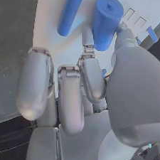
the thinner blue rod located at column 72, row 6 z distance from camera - 3.0 inches
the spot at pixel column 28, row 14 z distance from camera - 3.2 inches
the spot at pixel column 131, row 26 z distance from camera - 5.5 inches
